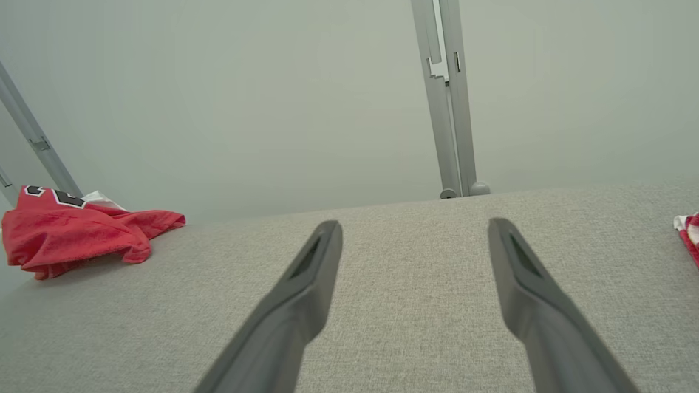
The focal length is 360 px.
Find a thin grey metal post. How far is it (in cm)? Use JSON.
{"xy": [29, 129], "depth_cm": 87.1}
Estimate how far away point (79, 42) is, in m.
0.760
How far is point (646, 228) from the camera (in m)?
0.334
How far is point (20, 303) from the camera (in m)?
0.447
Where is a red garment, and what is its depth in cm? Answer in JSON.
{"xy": [62, 230], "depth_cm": 43.4}
